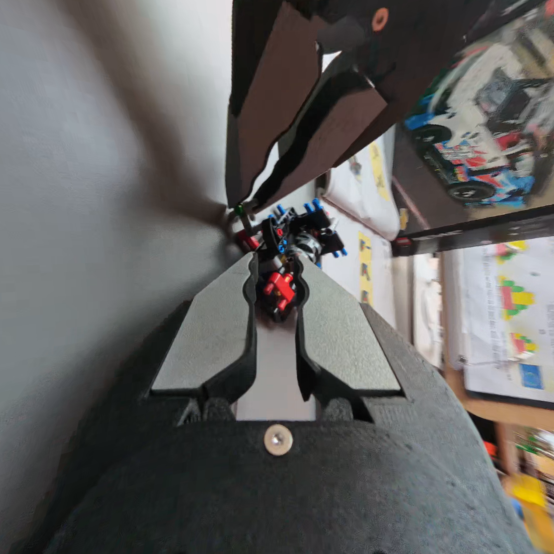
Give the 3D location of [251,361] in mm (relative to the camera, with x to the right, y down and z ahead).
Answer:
(-8, 27, 75)

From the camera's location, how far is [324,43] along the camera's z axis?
0.109 m

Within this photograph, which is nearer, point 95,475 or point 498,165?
point 95,475

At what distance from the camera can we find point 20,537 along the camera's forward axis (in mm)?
86

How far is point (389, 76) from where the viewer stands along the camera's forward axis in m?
0.105

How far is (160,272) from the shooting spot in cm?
13.1

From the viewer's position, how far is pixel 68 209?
10.5 centimetres

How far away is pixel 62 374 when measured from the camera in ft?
0.323

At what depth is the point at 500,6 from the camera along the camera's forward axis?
396mm

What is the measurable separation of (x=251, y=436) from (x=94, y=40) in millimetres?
187

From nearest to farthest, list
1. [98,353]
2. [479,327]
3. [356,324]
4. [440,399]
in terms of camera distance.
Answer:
[440,399] < [356,324] < [98,353] < [479,327]

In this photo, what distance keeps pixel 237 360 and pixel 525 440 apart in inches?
72.97

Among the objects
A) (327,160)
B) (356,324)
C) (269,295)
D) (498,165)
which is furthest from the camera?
(498,165)

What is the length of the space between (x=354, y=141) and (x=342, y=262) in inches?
5.98

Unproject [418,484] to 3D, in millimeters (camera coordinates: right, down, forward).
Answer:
(26, 39, 44)

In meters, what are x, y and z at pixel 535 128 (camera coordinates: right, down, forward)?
(0.336, -0.193, 0.308)

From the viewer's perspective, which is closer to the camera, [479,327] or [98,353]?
[98,353]

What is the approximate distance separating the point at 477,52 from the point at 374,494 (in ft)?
2.156

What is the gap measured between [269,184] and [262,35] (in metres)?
0.070

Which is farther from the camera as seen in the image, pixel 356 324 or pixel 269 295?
pixel 269 295

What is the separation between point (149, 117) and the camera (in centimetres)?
13.4

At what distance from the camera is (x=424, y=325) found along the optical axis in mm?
473

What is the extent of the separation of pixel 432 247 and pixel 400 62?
1.127 ft
